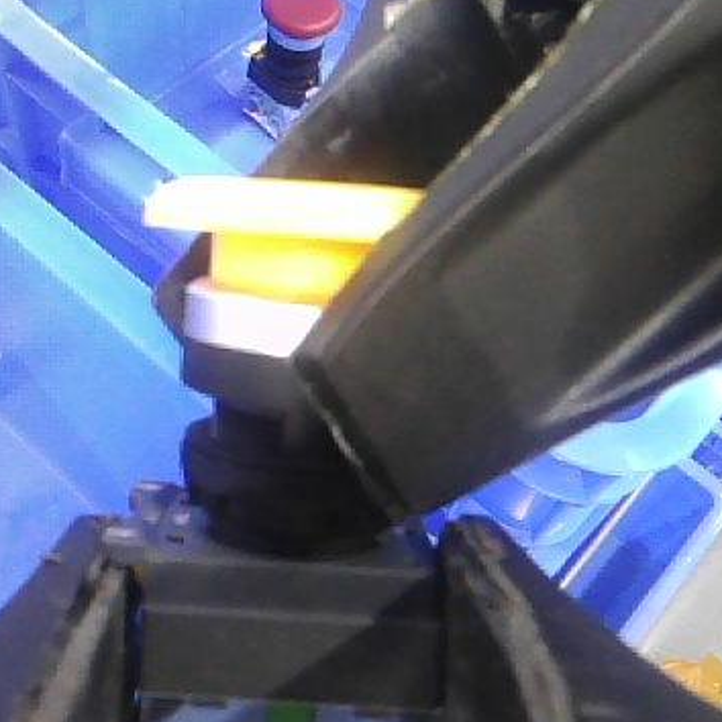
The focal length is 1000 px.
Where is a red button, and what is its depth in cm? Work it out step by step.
Position in the image: (298, 5)
Edge pixels: (262, 7), (341, 7)
Apparent span = 341 - 262 = 79 px
True span ~ 3.8 cm
Depth = focal length * true span / apparent span = 1000 * 3.8 / 79 = 48.1 cm
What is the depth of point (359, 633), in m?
0.107
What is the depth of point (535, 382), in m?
0.089
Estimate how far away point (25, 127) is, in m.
0.391
